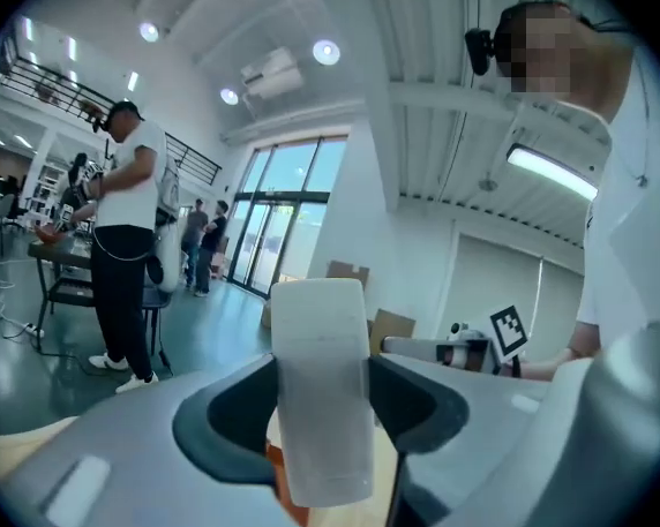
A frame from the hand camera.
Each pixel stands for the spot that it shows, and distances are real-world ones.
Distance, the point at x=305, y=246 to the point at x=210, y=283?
~2.42 meters

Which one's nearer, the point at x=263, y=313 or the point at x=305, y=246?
The point at x=263, y=313 is in front.

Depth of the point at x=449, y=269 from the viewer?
Maybe 2.40 meters.

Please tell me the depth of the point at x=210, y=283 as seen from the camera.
Approximately 3.58 meters.

